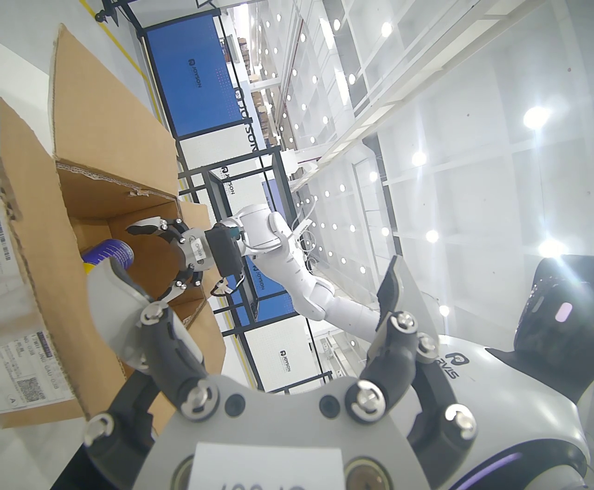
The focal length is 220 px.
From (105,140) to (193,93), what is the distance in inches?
134.09

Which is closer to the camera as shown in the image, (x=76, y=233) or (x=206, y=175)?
(x=76, y=233)

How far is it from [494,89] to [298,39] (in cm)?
379.9

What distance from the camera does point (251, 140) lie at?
9.904 ft

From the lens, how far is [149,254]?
47.0 centimetres

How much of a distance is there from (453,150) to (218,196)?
13.537 ft

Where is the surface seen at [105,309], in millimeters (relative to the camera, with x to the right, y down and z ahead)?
(-64, 22, 77)

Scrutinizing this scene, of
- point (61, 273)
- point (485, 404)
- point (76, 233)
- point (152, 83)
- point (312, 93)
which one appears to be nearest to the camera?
point (61, 273)

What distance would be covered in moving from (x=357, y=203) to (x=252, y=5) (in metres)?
4.704

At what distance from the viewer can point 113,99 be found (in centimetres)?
24.9

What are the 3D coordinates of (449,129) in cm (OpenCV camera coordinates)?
(269.0, -194.1, 343.5)

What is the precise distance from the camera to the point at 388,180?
4.788 m

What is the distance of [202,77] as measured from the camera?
2.832 m

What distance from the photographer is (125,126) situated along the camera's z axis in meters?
0.276

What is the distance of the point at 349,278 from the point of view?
6.792 m

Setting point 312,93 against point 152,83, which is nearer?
point 152,83

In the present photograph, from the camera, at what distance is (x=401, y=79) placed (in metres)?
3.335

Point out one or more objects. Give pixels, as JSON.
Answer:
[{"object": "spray can", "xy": [109, 253]}, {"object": "box", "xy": [37, 241]}]
